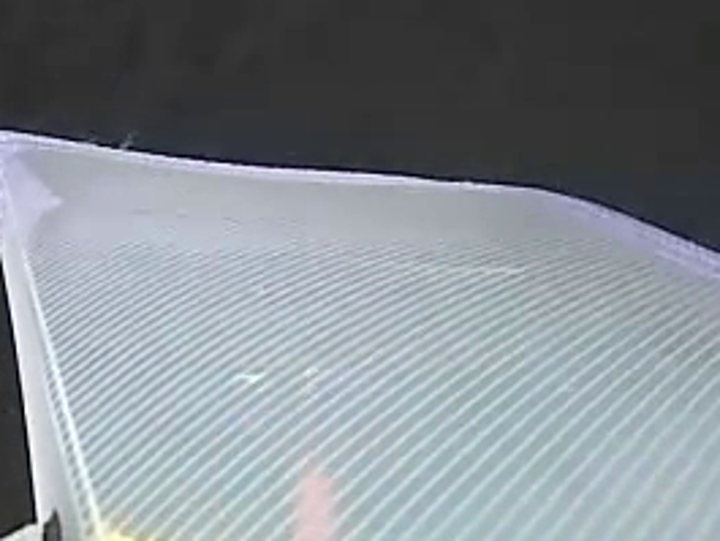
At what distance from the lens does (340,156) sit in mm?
290

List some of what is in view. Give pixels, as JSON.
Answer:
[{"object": "pouch", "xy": [493, 455]}]

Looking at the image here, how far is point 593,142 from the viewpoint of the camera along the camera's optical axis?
1.003 feet

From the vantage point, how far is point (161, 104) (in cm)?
27.9

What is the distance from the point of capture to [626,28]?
307mm

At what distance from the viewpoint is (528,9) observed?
11.84 inches

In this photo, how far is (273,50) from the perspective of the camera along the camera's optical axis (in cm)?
28.5

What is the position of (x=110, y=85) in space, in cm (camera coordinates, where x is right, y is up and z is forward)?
(-5.6, 4.2, 27.6)

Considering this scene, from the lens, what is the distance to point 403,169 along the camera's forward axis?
29.4cm

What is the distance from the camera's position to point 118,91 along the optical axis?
0.276m
